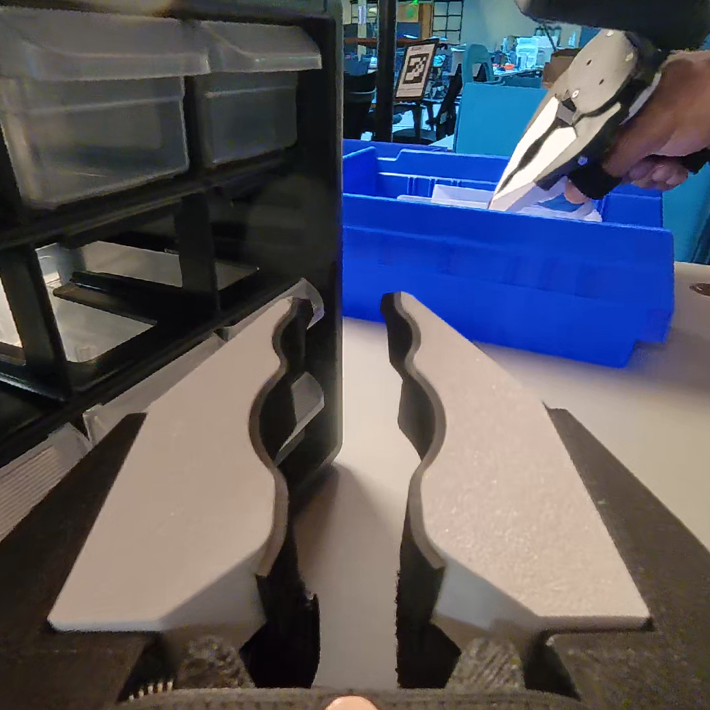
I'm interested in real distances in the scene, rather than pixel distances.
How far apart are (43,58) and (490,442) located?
0.113m

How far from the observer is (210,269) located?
181mm

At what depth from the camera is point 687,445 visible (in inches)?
12.20

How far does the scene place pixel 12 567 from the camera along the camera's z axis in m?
0.069

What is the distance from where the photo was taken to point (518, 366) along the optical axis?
386 millimetres

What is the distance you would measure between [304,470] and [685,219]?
0.750 m

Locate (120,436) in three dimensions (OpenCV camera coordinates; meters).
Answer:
(-0.038, 0.013, 0.089)

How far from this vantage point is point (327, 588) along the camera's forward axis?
8.85 inches

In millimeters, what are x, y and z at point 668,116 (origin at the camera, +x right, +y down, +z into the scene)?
(210, -159, 372)

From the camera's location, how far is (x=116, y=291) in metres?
0.204

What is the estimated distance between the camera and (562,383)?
368mm

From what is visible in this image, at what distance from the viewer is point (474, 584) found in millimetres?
67

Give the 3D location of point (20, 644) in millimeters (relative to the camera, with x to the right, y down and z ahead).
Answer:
(-37, 32, 61)

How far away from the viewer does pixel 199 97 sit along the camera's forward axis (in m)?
0.156
